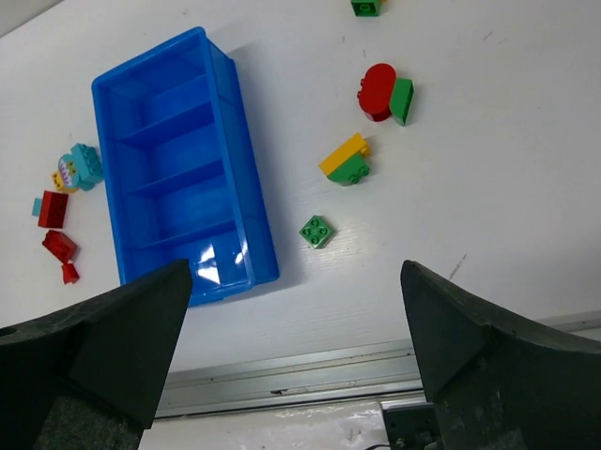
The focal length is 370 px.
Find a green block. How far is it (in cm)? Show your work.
Location: (315, 232)
Edge pixels: (307, 222), (327, 242)
Apparent size = √((327 − 307)² + (242 − 222)²) = 28 px
Real size ≈ 3.6 cm
Depth = focal length × real size ÷ apparent size = 370 × 3.6 ÷ 28 = 47.6 cm
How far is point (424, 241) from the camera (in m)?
0.445
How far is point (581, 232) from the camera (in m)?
0.392
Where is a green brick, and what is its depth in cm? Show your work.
Location: (349, 173)
Edge pixels: (338, 182), (364, 161)
Apparent size = √((364 − 338)² + (182 − 161)²) = 33 px
Real size ≈ 4.1 cm
Depth = focal length × real size ÷ apparent size = 370 × 4.1 ÷ 33 = 46.0 cm
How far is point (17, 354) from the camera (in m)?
0.063
